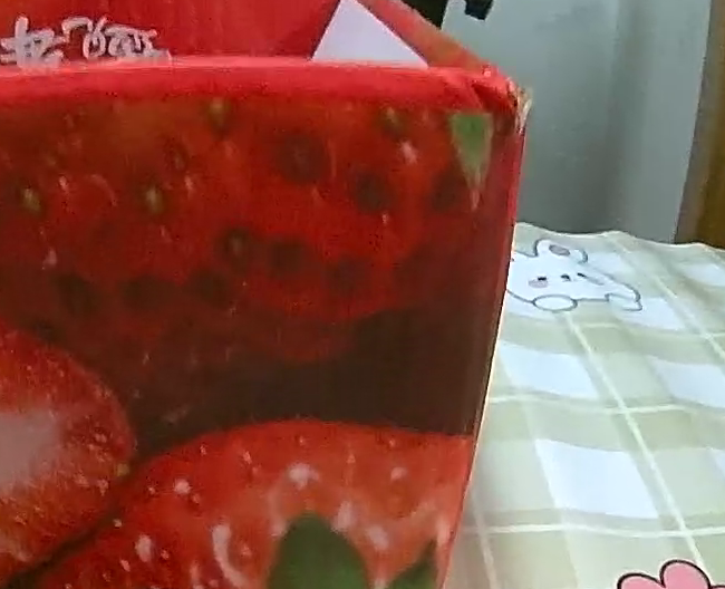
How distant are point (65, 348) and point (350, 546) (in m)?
0.064

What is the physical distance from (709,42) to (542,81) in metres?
0.588

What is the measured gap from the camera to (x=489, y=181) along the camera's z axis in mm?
121

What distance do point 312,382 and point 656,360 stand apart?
0.230m

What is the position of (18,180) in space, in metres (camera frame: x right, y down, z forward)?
(-0.048, -0.018, 0.113)

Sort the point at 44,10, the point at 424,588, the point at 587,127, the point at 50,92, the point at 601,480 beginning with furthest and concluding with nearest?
1. the point at 587,127
2. the point at 44,10
3. the point at 601,480
4. the point at 424,588
5. the point at 50,92

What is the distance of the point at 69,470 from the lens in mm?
136

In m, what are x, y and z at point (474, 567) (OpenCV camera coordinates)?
(0.031, 0.069, 0.208)

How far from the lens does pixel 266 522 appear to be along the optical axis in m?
0.145

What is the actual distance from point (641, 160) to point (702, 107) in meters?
0.331

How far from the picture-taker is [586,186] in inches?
48.69

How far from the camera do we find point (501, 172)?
0.121 metres

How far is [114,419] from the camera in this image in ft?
0.436

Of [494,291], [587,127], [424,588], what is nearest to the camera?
[494,291]

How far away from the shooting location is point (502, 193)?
0.402 ft

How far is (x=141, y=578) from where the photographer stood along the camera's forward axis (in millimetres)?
150

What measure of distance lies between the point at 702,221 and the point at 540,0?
62.8 centimetres

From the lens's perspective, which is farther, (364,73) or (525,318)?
(525,318)

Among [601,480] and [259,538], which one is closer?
[259,538]

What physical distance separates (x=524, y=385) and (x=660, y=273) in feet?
0.530

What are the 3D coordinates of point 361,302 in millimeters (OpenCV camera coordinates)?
(0, 1, 128)

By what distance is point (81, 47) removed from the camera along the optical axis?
31.4cm
